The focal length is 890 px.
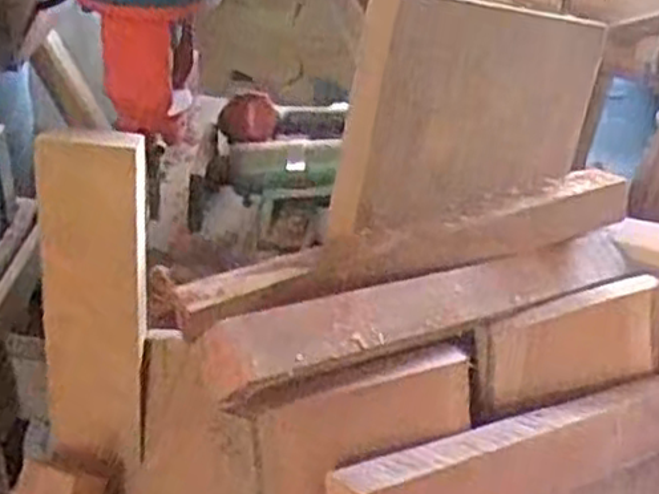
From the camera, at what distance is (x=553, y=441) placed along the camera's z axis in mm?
692

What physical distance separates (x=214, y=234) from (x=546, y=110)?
390 mm

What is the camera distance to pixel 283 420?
2.034 ft

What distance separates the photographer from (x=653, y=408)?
775mm

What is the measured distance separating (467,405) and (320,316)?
149mm

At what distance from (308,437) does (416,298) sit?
145mm

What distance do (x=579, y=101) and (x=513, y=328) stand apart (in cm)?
26.0

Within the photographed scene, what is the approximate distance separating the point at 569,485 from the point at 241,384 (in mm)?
287

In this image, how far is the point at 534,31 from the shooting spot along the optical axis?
786 mm

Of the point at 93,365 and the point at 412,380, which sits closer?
the point at 412,380

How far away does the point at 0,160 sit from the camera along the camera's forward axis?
962 millimetres

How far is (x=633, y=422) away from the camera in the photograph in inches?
29.71

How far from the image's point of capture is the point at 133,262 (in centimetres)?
76.0

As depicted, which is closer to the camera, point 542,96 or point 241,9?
point 542,96

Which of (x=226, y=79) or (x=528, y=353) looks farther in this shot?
(x=226, y=79)

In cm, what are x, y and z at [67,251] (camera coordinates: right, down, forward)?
(-22.2, 0.4, 74.9)

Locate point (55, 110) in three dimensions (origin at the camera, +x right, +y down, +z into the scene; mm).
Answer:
(-478, -238, 1548)

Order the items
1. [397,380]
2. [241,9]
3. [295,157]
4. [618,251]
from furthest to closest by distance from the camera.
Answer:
[241,9], [295,157], [618,251], [397,380]

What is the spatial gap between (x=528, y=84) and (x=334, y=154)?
0.740 feet

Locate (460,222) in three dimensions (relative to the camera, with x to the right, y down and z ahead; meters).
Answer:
(0.113, -0.021, 0.779)

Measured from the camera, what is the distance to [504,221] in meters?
0.787

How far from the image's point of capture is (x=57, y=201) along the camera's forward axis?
28.64 inches

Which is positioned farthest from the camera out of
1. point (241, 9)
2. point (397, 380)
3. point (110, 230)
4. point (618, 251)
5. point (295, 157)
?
point (241, 9)
